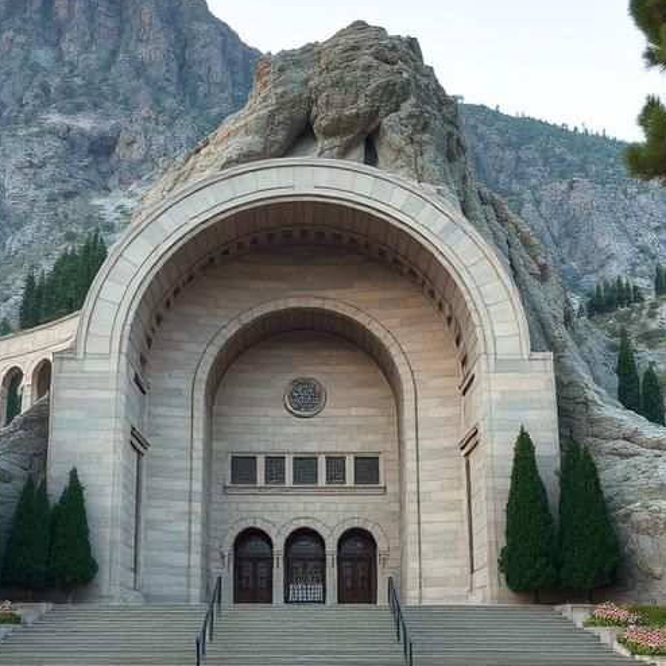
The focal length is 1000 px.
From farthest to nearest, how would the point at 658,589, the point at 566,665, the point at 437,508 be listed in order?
the point at 437,508, the point at 658,589, the point at 566,665

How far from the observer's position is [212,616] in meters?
19.8

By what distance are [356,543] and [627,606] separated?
9872 millimetres

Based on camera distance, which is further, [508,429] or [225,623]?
[508,429]

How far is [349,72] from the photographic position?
31.9m

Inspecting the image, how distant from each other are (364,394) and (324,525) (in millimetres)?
4310

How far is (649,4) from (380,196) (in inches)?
549

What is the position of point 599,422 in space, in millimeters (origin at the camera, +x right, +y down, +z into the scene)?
(7243, 2473, 27485)

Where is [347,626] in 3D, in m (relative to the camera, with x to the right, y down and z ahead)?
(0.29, 6.07, 20.36)

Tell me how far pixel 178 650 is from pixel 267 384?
13.6 meters

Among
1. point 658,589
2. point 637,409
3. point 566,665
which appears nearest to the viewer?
point 566,665

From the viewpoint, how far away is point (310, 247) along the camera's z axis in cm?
3075

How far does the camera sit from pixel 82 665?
18.0m

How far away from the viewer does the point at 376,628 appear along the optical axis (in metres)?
20.2

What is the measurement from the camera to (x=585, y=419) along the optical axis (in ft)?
91.1

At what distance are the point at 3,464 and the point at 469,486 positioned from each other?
42.2 ft

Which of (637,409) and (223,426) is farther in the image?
(637,409)

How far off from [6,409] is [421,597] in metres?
29.5

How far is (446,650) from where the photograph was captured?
1921cm

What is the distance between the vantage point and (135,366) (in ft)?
89.8

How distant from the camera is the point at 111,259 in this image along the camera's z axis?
1056 inches

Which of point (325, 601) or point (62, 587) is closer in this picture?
point (62, 587)

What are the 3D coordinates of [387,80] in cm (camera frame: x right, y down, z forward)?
(166, -780, 3166)
